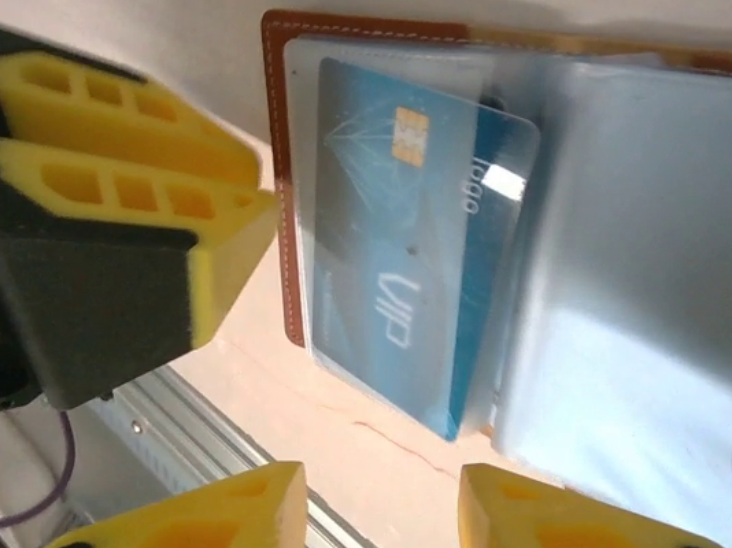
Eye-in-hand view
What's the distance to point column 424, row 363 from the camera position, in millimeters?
137
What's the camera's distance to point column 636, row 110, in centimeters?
9
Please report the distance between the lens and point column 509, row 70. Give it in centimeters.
10
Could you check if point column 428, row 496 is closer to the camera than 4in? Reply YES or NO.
NO
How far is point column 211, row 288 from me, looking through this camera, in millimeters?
119
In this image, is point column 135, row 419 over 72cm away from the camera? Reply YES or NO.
NO
